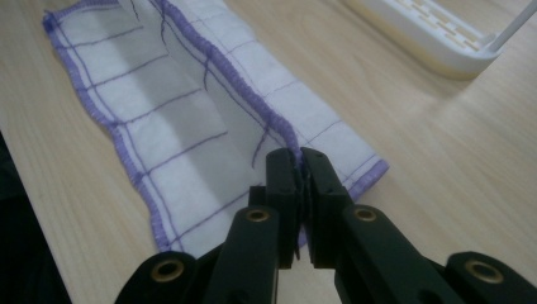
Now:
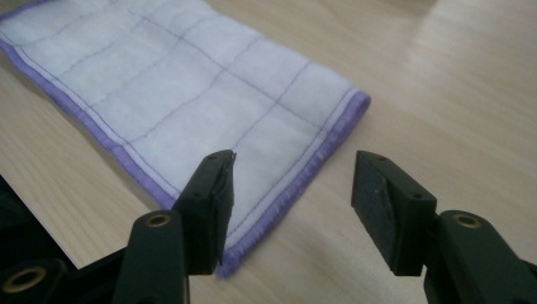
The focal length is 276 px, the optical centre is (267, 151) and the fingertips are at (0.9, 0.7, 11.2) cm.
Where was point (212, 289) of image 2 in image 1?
out of view
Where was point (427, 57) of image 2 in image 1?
[443, 144]
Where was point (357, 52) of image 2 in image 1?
[379, 121]
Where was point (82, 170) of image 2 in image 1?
[91, 179]
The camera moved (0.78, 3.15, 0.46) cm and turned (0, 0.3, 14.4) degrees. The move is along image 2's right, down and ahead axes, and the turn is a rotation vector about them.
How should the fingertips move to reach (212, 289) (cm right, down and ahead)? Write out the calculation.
Same point in image 1: out of view, so can't triangulate
Estimated depth ≈ 12.9 cm
Right of the camera = (x − centre x) × depth ÷ focal length = (212 − 267) × 12.9 ÷ 276 = -2.6 cm
Down from the camera = (y − centre y) × depth ÷ focal length = (289 − 151) × 12.9 ÷ 276 = 6.5 cm
From the fingertips = (right, down, depth) − fingertips = (-2.6, 6.5, 12.9) − (0.9, 0.7, 11.2) = (-3.5, 5.8, 1.7) cm
Between the fingers? no
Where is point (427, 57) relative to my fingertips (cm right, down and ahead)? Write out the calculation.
Same point in image 1: (443, 144)
Lens distortion: small
Without the rotation = (443, 144) rotated by (0, -0.3, -14.4) degrees = (434, 101)
Shift in y = 101 − 57 = 44 px
Pixels from centre = 101 − 151 = -50 px
Depth = (focal length × move down − pixels from centre × move ahead) ÷ shift = (276 × 3.15 − (-50) × 0.46) ÷ 44 = (869.4 − (-23)) ÷ 44 = 892.4 ÷ 44 = 20.3 cm
Right of the camera = (x − centre x) × depth ÷ focal length = (427 − 267) × 20.3 ÷ 276 = 11.8 cm
Down from the camera = (y − centre y) × depth ÷ focal length = (57 − 151) × 20.3 ÷ 276 = -6.9 cm
From the fingertips = (right, down, depth) − fingertips = (11.8, -6.9, 20.3) − (0.9, 0.7, 11.2) = (10.9, -7.6, 9.1) cm
Between the fingers? no
